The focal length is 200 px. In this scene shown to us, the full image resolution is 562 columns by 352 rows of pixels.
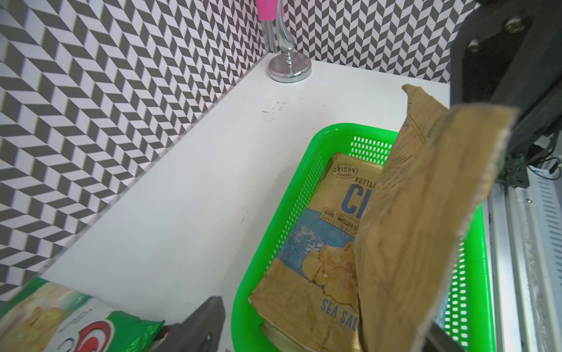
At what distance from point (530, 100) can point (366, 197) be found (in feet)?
0.74

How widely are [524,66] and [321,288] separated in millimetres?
242

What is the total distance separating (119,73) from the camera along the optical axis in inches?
15.50

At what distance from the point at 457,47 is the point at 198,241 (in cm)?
41.8

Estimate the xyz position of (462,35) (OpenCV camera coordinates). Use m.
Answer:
(0.101, -0.087, 0.120)

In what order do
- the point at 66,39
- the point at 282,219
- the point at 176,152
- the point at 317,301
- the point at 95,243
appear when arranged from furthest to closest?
the point at 176,152
the point at 95,243
the point at 66,39
the point at 282,219
the point at 317,301

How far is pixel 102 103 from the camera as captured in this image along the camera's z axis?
38.3 cm

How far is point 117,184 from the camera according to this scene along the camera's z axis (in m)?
0.44

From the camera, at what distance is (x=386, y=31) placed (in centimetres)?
58.7

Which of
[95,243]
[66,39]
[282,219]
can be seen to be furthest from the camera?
[95,243]

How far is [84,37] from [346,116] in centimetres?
52.9

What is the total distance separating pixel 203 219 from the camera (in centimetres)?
39.3

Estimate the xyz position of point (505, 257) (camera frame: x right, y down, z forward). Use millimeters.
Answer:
(334, 105, 315)

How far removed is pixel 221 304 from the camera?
89 millimetres

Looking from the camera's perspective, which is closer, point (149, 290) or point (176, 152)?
point (149, 290)

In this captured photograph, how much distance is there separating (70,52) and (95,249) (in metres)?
0.32

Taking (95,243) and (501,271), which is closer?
(501,271)

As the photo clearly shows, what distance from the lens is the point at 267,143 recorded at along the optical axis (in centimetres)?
48.7

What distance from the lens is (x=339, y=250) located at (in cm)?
26.8

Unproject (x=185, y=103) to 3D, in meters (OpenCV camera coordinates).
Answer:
(-0.300, -0.211, 0.529)

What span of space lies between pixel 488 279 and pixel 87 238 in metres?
0.65

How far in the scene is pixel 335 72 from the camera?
25.01 inches

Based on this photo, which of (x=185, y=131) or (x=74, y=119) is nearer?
(x=74, y=119)
